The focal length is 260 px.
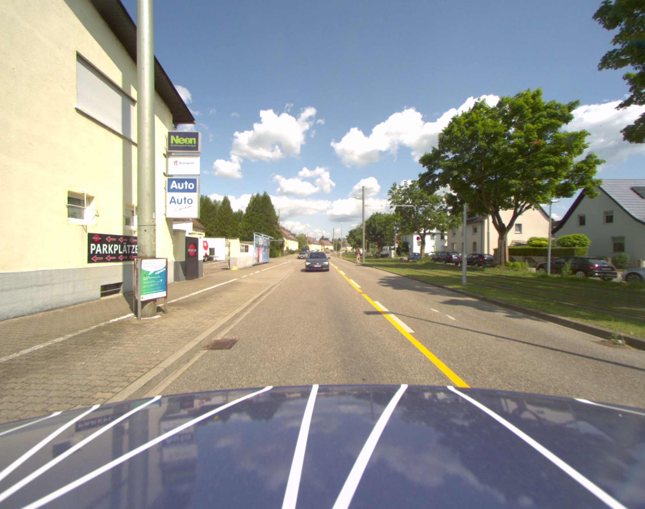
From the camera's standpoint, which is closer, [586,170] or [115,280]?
[115,280]

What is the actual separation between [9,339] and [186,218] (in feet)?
21.2

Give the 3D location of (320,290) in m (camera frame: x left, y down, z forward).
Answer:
(0.09, 1.50, 10.84)

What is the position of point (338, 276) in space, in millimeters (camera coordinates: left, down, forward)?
(-990, 1357, 16309)

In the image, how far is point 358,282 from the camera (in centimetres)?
1317

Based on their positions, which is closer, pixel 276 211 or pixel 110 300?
pixel 110 300

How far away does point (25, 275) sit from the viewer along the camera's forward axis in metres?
5.31

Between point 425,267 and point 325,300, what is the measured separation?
67.0 feet

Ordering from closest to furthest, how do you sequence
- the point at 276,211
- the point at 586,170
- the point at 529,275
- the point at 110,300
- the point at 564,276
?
the point at 110,300
the point at 564,276
the point at 529,275
the point at 586,170
the point at 276,211

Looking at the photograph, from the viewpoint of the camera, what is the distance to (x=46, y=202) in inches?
224

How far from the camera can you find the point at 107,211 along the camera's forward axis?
24.3 ft

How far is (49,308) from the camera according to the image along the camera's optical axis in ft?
18.8

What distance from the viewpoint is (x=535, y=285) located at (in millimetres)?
12938

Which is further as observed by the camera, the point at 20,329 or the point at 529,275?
the point at 529,275

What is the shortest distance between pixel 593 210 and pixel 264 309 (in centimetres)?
3700

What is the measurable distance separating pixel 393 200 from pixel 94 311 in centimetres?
3764

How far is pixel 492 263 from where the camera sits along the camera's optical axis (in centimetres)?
2347

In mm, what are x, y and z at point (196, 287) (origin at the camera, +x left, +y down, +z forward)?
(5182, 1362, 10685)

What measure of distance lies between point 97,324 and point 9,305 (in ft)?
5.05

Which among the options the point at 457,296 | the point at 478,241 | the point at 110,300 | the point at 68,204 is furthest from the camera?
the point at 478,241

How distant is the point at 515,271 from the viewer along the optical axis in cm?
1987

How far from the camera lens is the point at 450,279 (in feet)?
49.9

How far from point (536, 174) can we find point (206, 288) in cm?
2127
